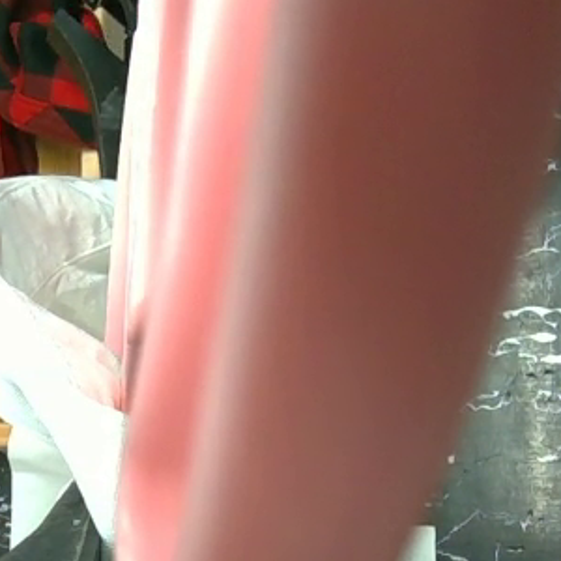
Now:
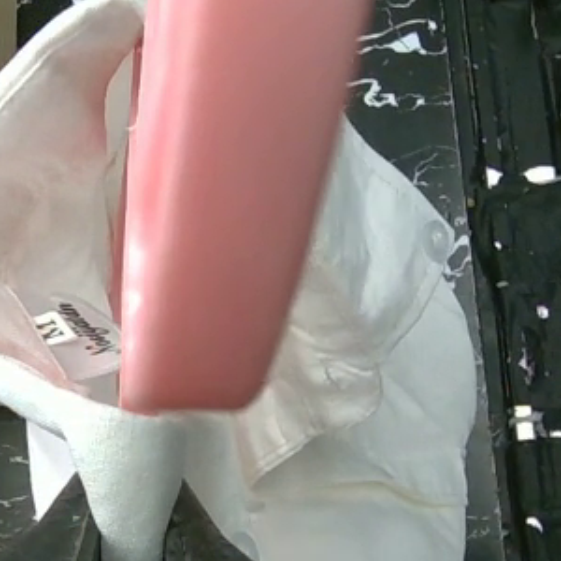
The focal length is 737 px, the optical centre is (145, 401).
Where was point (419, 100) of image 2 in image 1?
[551, 164]
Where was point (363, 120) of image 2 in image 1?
hidden
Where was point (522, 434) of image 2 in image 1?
out of view
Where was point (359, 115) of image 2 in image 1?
hidden
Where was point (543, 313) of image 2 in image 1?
out of view
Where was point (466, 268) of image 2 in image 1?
out of view
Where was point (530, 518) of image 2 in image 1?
out of view
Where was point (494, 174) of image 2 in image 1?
out of view
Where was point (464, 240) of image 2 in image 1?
out of view
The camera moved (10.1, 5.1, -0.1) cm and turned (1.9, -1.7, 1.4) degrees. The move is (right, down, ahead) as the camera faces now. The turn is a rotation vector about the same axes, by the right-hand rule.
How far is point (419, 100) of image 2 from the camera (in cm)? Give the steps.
Same point in image 1: (551, 164)
Lens distortion: too large to triangulate
Depth by eye ≈ 49.2 cm
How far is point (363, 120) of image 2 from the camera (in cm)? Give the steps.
Same point in image 1: hidden, so can't triangulate
Depth by eye ≈ 50.3 cm
